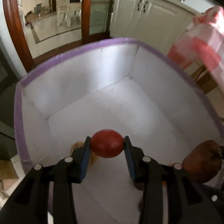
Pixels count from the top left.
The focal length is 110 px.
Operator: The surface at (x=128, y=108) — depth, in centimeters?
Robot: roughly 22.9 cm
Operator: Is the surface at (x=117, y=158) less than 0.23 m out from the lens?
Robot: yes
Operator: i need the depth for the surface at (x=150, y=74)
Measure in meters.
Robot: roughly 0.217 m
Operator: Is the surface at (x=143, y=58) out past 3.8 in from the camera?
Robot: yes
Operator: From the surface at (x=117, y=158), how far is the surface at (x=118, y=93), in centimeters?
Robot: roughly 14.1 cm
